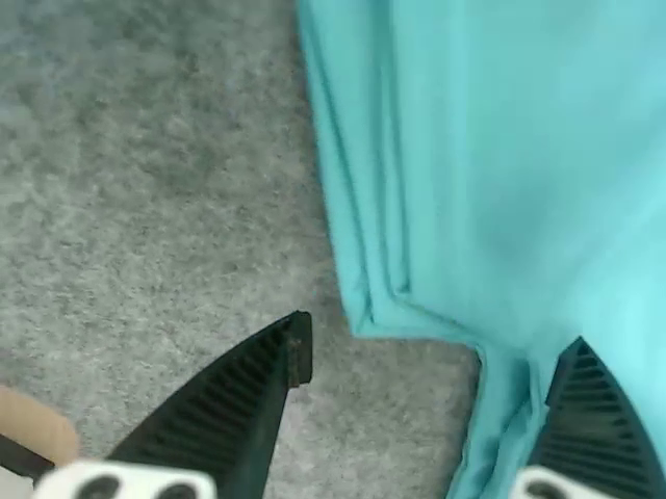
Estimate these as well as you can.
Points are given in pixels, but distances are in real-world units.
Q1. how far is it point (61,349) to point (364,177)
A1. 115 mm

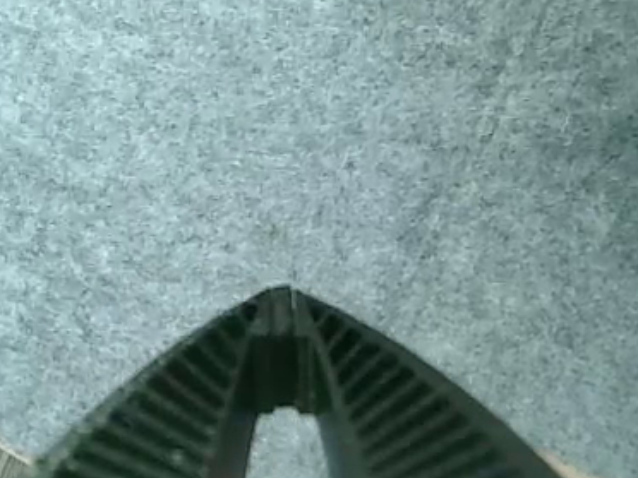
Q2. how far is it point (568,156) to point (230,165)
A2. 112 mm

